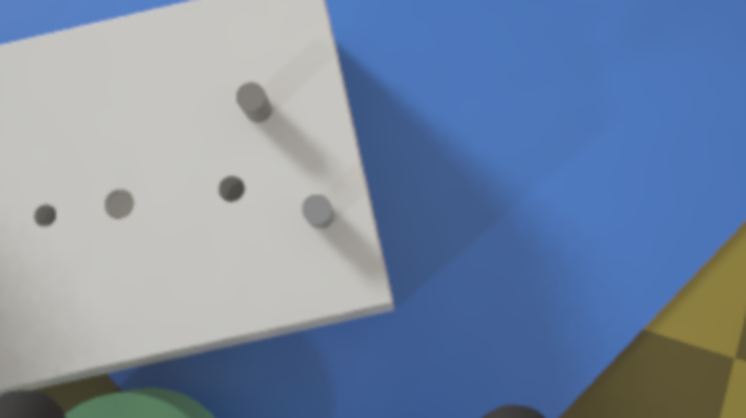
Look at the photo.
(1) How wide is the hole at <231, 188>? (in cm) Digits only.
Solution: 0.6
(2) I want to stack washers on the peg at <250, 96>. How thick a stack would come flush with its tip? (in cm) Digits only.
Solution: 0.9
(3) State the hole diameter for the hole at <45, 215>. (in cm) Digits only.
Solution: 0.5
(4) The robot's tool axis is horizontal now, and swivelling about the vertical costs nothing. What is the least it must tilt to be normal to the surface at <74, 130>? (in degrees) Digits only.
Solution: 90
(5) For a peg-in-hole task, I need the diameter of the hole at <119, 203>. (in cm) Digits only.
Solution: 0.7
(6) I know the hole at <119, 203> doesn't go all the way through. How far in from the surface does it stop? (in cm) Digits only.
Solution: 0.4
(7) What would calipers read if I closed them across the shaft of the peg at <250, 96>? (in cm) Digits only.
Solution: 0.6
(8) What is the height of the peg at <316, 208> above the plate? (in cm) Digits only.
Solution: 0.8
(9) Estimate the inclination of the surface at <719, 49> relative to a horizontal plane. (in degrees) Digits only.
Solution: 0
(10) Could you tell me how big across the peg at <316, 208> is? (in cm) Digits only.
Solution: 0.6
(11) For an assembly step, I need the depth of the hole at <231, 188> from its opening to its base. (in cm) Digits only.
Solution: 0.9
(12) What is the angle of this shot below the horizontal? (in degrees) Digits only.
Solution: 80
